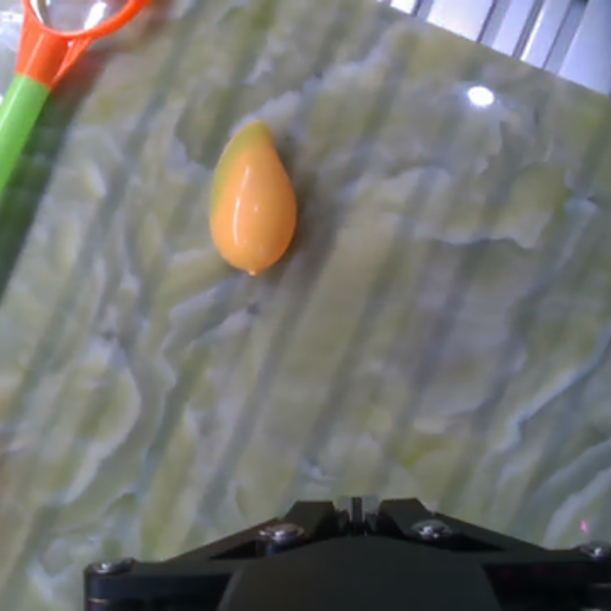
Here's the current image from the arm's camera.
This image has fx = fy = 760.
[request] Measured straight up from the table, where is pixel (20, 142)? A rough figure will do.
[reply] Roughly 18 mm
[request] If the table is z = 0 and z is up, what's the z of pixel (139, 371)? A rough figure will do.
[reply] Roughly 0 mm
